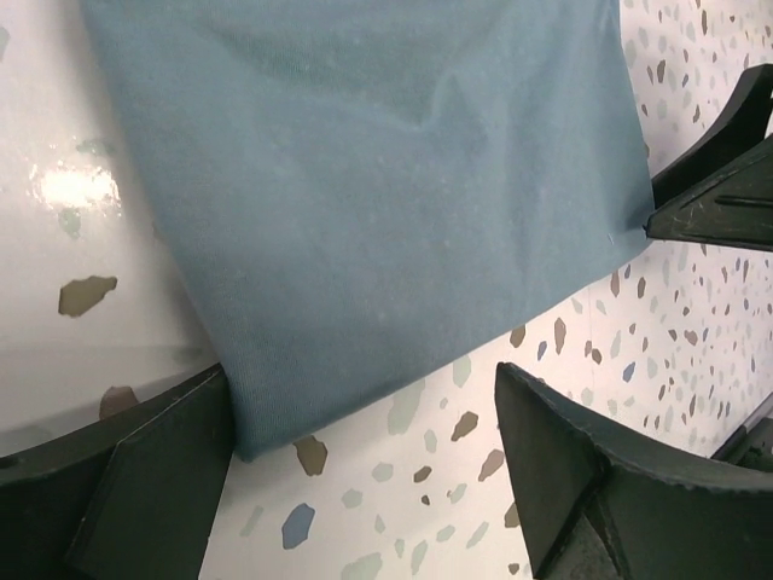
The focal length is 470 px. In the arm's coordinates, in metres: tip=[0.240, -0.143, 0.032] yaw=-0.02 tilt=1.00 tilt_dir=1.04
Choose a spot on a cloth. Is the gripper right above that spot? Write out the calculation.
Cloth: at (384, 180)
Where the gripper would land: (346, 366)
Gap right in the picture ≈ 0.019 m
Gap up in the picture ≈ 0.065 m
Picture right, in the arm's axes = (cos(yaw), sin(yaw)) = (cos(-0.02), sin(-0.02)) = (1.000, -0.020)
Picture up, in the arm's axes = (-sin(yaw), cos(yaw)) = (0.020, 1.000)
Move = gap right · picture right + gap up · picture up = 0.019 · (1.000, -0.020) + 0.065 · (0.020, 1.000) = (0.020, 0.065) m
New position = tip + move = (0.240, -0.143) + (0.020, 0.065) = (0.260, -0.078) m
Length of the move = √(0.020² + 0.065²) = 0.068 m
Lined up (within 0.02 m)? 0.068 ≥ 0.02, so no
